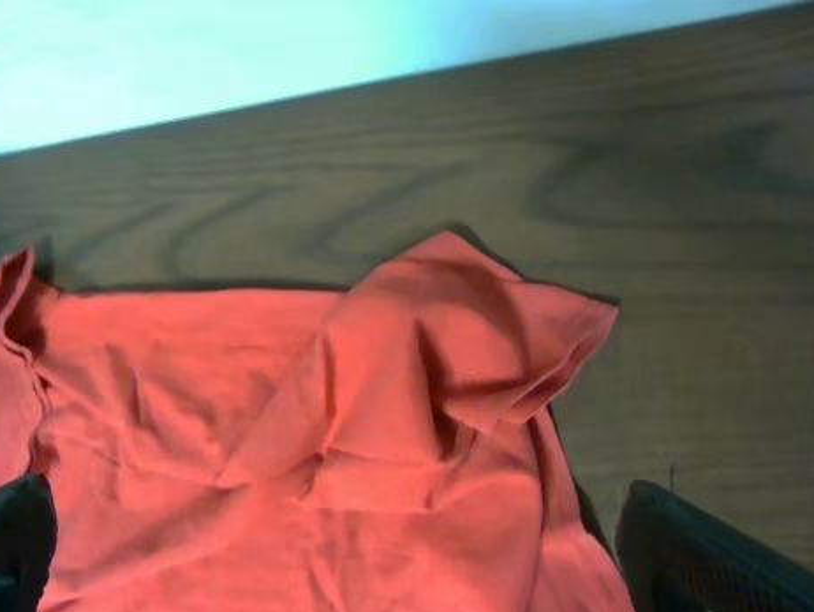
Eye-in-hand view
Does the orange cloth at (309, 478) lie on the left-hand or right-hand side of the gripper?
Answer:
For the orange cloth at (309, 478), it's left.
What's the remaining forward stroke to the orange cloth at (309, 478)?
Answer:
16.9cm.
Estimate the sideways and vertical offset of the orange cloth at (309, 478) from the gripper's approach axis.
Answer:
Move 1.6cm to the left and 13.5cm down.
